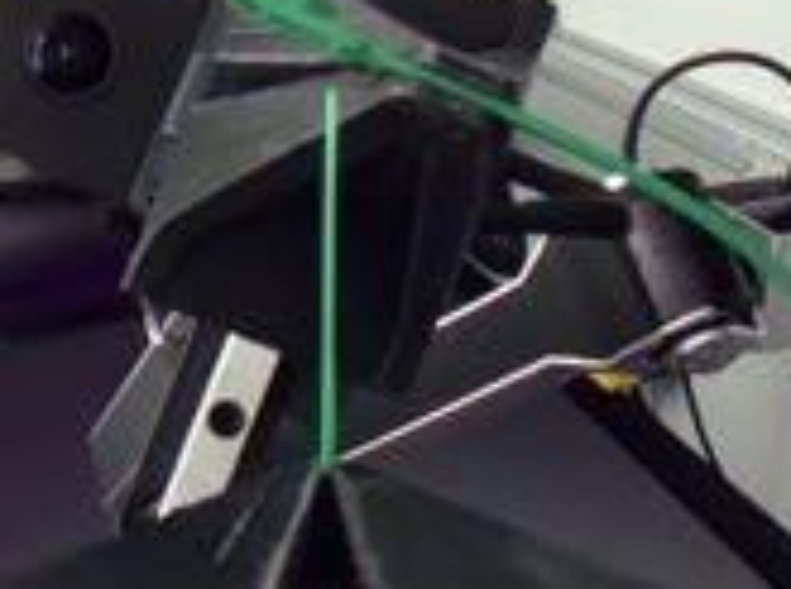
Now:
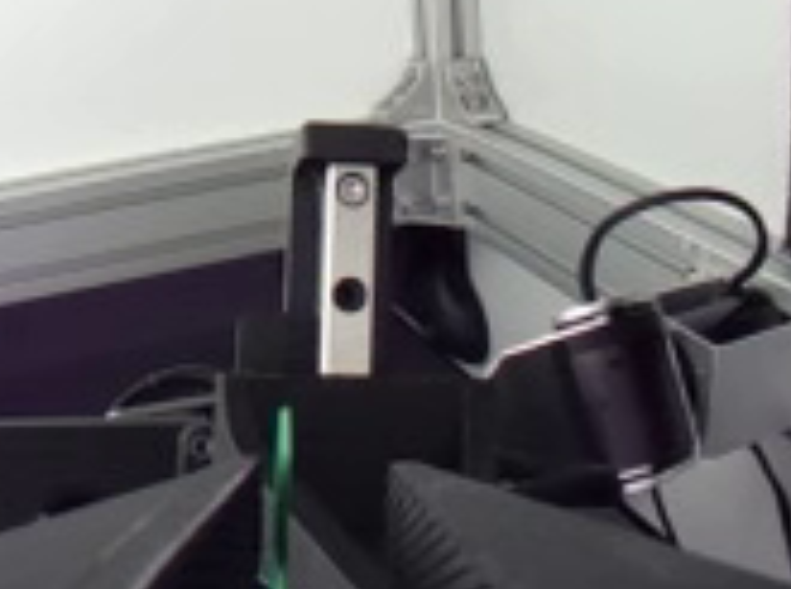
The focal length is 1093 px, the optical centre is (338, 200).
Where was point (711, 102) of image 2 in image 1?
[773, 1]
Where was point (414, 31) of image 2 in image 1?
out of view
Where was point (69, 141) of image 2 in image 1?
hidden
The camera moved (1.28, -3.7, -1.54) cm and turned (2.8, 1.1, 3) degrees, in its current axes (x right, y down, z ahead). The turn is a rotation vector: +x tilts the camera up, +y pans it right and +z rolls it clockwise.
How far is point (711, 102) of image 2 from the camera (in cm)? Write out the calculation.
Match in image 1: (773, 1)
Lens distortion: too large to triangulate
Depth ≈ 56.2 cm
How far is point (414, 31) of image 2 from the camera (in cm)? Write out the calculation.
Match in image 1: out of view, so can't triangulate
Depth ≈ 82.5 cm
